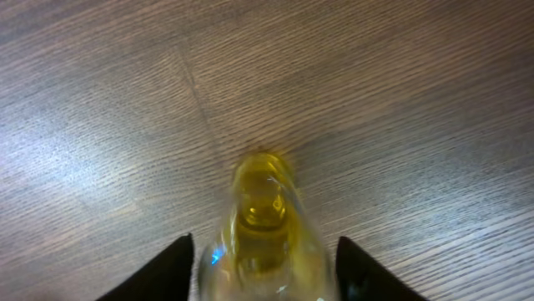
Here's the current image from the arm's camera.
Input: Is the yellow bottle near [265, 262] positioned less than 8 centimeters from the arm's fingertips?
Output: no
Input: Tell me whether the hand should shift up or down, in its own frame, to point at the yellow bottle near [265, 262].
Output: down
